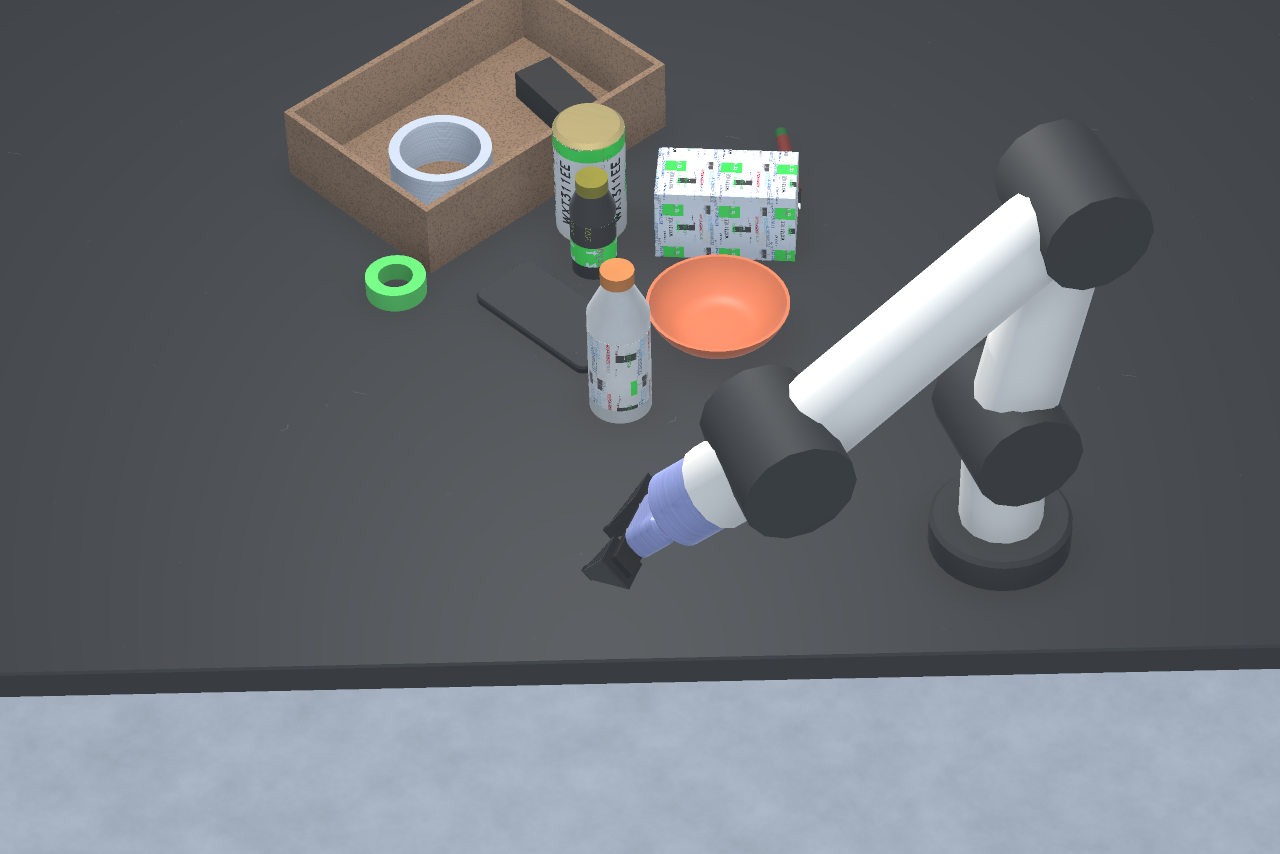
From the camera, how far is the can at (x=588, y=147)?
A. 5.6 ft
B. 8.1 ft
C. 11.7 ft
D. 16.8 ft
Answer:
C.
From the camera, how far is the box at (x=726, y=203)?
A. 11.7 ft
B. 7.2 ft
Answer:
A.
From the camera, how far is the spot at pixel (x=837, y=666)?
A. 10.7 ft
B. 21.8 ft
Answer:
A.
